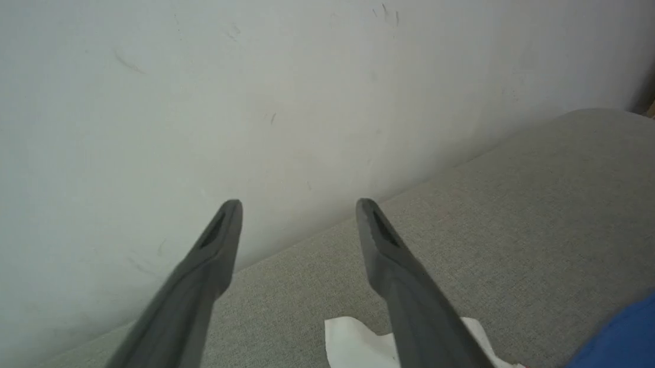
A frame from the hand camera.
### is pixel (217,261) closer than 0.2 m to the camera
yes

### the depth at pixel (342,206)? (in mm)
about 523 mm

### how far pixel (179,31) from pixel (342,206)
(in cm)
about 35.9 cm

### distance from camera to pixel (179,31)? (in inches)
about 10.6 in

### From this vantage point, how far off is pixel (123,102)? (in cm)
about 28.1 cm

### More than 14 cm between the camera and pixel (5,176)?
yes

